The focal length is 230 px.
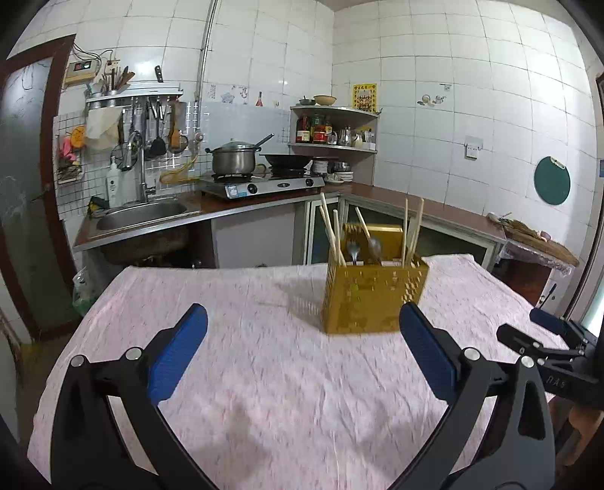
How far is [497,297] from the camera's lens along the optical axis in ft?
1.433

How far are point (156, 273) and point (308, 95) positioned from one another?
1.986 metres

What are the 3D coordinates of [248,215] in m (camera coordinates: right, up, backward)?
(-0.269, 0.126, -1.152)

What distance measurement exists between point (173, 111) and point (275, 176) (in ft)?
2.544

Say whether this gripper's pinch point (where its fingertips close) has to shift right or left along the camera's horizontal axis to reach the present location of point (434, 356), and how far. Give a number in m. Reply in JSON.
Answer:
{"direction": "right", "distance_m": 0.051}

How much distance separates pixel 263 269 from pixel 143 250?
0.637 m

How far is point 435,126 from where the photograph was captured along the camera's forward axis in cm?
144.0

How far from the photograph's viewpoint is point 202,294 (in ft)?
1.407

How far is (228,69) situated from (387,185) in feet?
5.154

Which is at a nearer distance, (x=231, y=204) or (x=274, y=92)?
(x=231, y=204)

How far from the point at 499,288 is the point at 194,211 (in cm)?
116.4

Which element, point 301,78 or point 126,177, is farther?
point 301,78

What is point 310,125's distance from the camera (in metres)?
1.794

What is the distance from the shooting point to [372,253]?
379mm

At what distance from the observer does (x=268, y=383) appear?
263 mm

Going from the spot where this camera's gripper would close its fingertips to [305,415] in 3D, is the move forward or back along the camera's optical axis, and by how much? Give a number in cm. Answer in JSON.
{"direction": "forward", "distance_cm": 9.0}

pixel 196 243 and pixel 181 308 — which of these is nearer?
pixel 181 308

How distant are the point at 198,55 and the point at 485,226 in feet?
6.835

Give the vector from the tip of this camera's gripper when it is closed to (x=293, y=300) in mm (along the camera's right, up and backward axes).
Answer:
(-15, -82, -307)

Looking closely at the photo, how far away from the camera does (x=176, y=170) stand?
4.039ft

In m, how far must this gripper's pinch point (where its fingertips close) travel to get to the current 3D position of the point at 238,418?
0.205

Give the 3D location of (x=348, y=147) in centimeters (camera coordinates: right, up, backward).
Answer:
(37.2, 74.5, -173.7)

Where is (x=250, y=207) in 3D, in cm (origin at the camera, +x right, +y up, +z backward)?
(-23.9, 15.2, -106.7)

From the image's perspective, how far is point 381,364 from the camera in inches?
11.78

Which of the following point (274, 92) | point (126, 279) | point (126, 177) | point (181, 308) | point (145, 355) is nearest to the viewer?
point (145, 355)

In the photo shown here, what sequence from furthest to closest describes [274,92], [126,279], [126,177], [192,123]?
[274,92] → [192,123] → [126,177] → [126,279]

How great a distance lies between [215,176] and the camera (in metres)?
1.188
